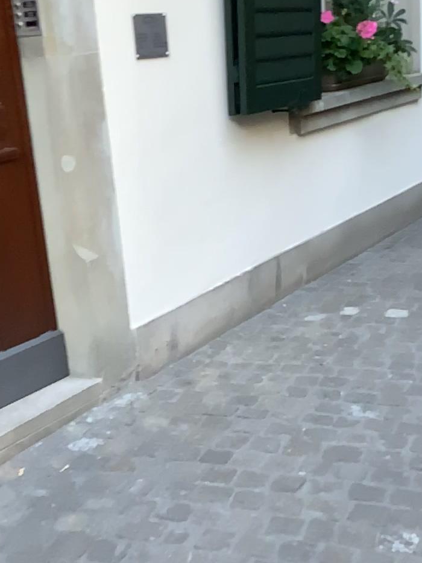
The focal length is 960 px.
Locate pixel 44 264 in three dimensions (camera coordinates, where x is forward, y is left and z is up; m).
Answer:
(3.24, 0.56, 0.06)

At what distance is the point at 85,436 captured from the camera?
304 centimetres

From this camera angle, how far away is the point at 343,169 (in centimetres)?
499

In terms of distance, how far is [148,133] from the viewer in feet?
11.5

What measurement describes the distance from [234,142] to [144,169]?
2.26ft

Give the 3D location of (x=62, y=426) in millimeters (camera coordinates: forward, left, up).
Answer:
(3113, 484, -476)

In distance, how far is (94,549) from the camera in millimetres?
2396

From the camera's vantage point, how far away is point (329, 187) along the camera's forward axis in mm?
4864

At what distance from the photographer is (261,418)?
10.3 feet

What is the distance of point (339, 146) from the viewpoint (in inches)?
194

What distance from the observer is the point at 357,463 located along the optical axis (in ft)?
9.16

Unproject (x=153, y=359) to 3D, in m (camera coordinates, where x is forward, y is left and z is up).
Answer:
(3.60, 0.22, -0.29)

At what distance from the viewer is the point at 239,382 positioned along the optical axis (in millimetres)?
3446
